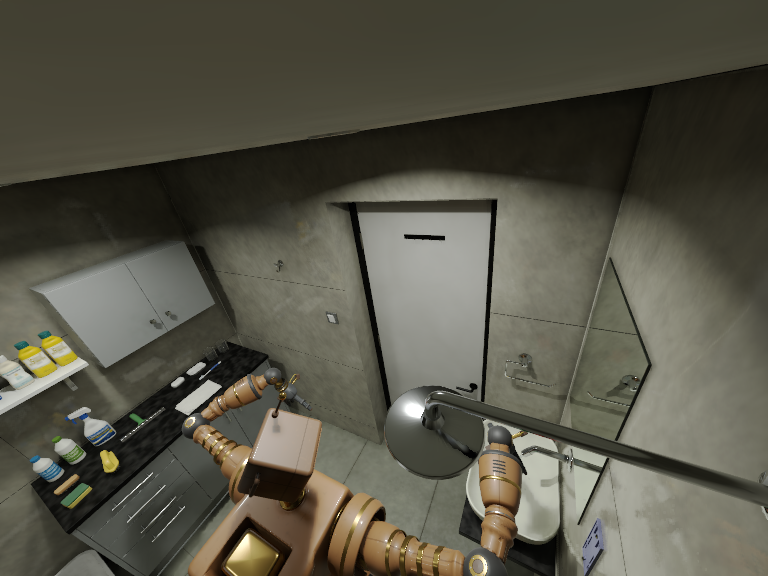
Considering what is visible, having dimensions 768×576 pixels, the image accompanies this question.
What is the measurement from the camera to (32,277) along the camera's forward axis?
146.9 centimetres

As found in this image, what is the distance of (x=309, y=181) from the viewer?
136.7 centimetres

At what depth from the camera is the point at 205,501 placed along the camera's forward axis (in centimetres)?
196.7

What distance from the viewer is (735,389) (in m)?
0.326

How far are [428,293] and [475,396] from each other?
799 millimetres

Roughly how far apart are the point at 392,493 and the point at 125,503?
1594 mm

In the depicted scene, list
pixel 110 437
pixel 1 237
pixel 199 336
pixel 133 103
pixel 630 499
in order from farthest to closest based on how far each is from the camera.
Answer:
pixel 199 336 > pixel 110 437 > pixel 1 237 > pixel 630 499 > pixel 133 103

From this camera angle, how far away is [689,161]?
500 mm

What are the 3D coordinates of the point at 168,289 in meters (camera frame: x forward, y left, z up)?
(1.836, 1.406, -0.010)

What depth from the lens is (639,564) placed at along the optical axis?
19.03 inches

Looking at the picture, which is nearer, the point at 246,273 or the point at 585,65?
the point at 585,65

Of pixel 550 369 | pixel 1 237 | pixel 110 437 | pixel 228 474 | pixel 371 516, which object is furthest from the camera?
pixel 110 437

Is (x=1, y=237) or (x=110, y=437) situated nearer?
(x=1, y=237)

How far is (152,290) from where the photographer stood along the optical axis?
1758mm

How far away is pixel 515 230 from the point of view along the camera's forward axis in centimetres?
105.2

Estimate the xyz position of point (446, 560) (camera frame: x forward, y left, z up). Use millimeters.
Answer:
(670, -149, -649)

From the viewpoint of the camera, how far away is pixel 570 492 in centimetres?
102.2

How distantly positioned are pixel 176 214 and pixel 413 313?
1829 millimetres

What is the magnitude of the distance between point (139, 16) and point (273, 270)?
196.3 cm

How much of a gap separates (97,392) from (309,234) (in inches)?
66.32

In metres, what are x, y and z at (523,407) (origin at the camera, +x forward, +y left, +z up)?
(1.458, -0.723, -0.619)

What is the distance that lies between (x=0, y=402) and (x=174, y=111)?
88.96 inches

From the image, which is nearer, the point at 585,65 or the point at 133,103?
the point at 133,103
